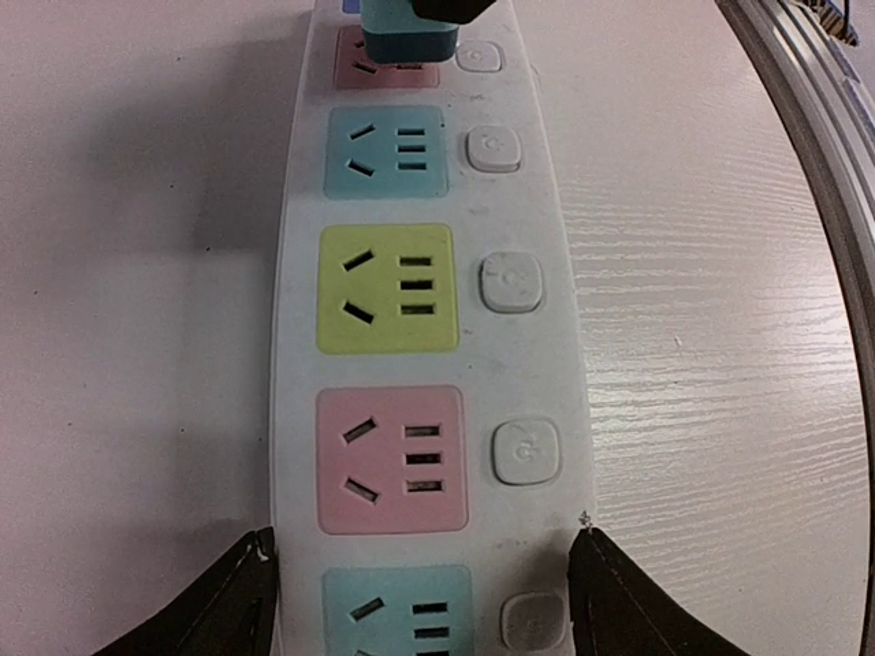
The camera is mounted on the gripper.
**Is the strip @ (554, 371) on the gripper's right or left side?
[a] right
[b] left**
a

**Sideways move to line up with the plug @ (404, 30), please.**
left: 6 mm

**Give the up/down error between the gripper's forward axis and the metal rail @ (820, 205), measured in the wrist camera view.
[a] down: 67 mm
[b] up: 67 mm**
b

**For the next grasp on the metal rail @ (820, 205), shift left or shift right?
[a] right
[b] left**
a

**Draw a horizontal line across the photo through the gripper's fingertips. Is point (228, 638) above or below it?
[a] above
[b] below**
b

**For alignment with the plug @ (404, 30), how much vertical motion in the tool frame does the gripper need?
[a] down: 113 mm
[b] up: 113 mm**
b

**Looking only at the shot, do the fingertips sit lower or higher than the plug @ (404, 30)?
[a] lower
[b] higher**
a

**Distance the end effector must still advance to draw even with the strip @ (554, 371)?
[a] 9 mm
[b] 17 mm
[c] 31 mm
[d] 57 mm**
c

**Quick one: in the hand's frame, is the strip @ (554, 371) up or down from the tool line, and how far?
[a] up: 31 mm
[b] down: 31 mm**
a

